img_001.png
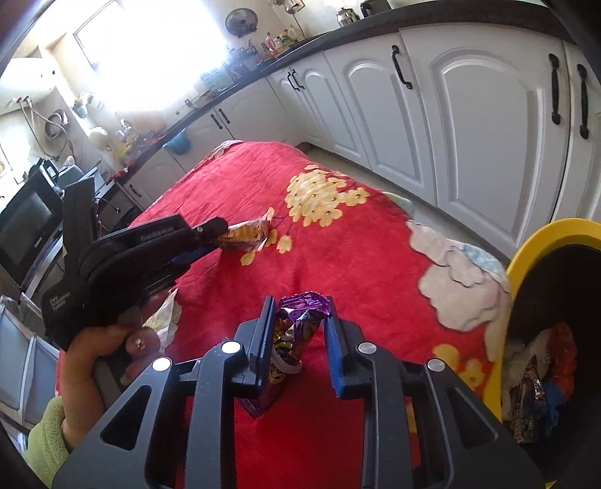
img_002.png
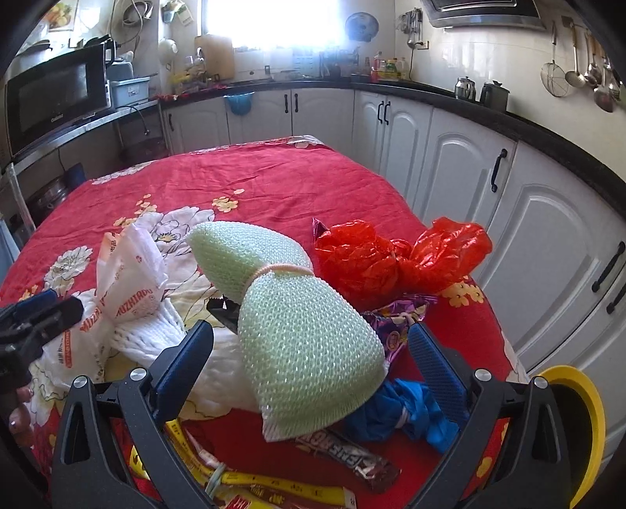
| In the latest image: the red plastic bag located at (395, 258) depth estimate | 17.5cm |
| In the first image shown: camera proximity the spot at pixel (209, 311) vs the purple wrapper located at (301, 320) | the purple wrapper located at (301, 320) |
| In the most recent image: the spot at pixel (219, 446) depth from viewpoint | 10.6cm |
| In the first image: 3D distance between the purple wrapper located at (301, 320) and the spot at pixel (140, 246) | 10.3cm |
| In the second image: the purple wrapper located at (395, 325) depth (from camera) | 15.1cm |
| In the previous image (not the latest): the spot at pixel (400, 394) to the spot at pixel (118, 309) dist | 14.7cm |
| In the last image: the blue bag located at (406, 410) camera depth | 11.1cm |
